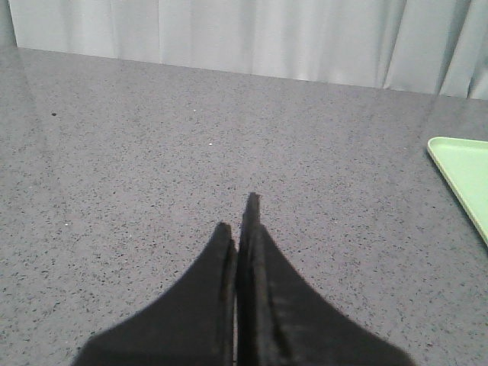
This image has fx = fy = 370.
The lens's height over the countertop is 27.1 centimetres.
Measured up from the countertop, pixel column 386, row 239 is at 0.0 centimetres.
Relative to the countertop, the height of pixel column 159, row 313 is 20.9 centimetres.
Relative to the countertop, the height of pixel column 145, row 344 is 21.4 centimetres.
